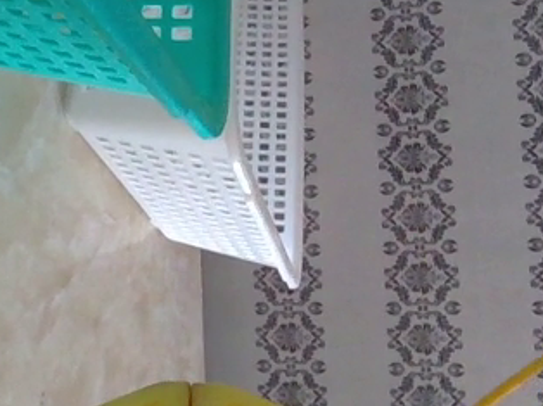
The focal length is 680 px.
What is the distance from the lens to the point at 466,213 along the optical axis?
693 millimetres

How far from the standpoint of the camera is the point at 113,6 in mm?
167

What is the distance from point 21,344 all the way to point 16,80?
128 mm

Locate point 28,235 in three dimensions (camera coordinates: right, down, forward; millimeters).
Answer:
(-119, 16, 324)

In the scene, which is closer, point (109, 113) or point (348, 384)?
point (109, 113)

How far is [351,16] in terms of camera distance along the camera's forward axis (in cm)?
71.0

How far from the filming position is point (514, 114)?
2.249 feet

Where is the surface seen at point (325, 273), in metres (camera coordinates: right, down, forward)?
(0.054, 0.072, 0.713)

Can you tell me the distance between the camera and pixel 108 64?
9.10 inches

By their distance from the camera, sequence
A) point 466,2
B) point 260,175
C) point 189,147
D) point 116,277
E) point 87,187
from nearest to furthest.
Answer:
point 189,147 → point 87,187 → point 116,277 → point 260,175 → point 466,2

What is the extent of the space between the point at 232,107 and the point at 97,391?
202 mm

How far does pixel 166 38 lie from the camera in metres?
0.293

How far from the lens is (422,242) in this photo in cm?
69.9

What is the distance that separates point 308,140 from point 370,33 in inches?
4.97

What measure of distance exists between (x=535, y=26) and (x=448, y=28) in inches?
3.10

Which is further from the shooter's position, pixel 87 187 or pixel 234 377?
pixel 234 377

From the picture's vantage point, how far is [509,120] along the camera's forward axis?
68.6 centimetres

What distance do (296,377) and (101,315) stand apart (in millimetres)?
349

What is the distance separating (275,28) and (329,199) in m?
0.189

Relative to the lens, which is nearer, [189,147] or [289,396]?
[189,147]

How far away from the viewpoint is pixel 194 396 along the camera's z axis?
0.086 metres

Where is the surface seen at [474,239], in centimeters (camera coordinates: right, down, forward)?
(19.5, 3.4, 69.1)

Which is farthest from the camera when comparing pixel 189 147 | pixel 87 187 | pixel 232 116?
pixel 87 187
